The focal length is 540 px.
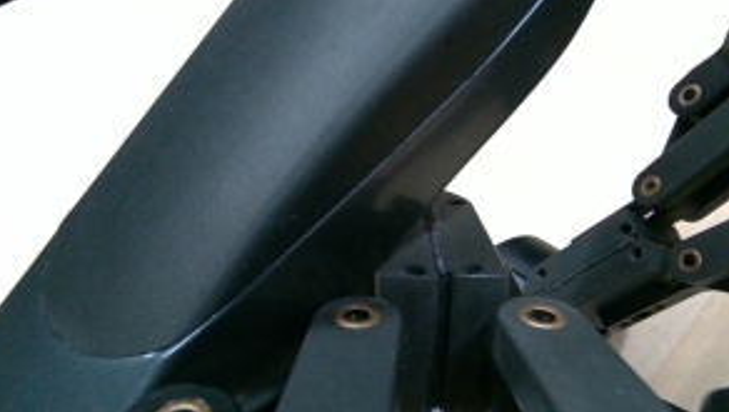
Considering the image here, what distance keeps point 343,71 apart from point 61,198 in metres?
0.23

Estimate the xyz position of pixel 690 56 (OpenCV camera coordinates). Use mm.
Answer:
(157, -72, 259)

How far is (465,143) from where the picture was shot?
8.3cm

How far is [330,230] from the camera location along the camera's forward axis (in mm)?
79

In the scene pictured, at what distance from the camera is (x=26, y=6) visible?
42.1 centimetres

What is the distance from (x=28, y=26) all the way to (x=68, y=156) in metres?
0.18

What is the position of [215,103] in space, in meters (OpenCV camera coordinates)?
(-0.023, -0.016, 0.086)

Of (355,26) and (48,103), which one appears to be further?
(48,103)

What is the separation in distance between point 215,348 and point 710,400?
6.2 centimetres

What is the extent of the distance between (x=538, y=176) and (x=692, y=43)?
12.1cm

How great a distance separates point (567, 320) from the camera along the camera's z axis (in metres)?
0.07

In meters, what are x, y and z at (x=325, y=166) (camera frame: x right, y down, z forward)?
(-0.005, -0.005, 0.076)

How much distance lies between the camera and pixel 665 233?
0.13m

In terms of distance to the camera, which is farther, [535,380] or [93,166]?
[93,166]

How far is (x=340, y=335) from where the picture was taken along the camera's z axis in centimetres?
7.1

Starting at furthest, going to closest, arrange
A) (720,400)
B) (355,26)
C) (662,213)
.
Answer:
(662,213) → (355,26) → (720,400)

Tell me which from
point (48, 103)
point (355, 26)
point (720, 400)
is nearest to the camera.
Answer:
point (720, 400)

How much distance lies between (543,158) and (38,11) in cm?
38.2

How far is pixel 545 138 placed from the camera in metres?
0.24

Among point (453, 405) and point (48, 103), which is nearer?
point (453, 405)

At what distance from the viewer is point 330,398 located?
2.33 inches

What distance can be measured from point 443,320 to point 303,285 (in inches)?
0.90

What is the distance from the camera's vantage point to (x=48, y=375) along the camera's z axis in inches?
3.17
